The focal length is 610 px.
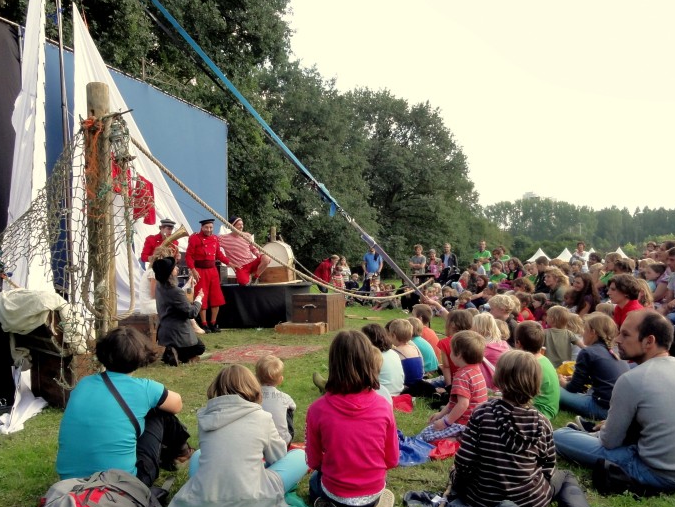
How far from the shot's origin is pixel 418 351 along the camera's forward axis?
5878mm

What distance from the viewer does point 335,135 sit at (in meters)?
30.5

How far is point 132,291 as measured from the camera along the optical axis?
448cm

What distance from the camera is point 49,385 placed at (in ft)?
17.9

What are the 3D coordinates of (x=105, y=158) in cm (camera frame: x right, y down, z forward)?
(-159, -65, 424)

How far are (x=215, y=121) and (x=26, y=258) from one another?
26.9 ft

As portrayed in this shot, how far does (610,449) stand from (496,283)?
7610mm

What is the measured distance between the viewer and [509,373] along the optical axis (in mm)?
3025

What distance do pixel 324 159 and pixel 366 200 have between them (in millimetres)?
5878

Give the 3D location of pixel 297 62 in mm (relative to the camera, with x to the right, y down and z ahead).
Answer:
(-1981, -9517, 30501)

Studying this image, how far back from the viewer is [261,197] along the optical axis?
21.9m

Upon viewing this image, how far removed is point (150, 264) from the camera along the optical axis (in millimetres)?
9097

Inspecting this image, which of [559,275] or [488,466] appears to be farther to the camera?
[559,275]

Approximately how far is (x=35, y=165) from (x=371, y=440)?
15.2 feet

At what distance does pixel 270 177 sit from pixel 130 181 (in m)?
16.7

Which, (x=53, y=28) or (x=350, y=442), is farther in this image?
(x=53, y=28)

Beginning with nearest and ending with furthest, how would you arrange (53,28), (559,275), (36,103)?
(36,103) < (559,275) < (53,28)

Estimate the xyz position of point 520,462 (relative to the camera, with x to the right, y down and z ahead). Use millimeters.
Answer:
(916, 1046, 2997)

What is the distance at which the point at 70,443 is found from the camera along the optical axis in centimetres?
331

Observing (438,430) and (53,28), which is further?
(53,28)

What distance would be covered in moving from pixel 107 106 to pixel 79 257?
1079 mm

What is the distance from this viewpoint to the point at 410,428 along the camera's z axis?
4841mm

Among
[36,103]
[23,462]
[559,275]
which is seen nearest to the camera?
[23,462]
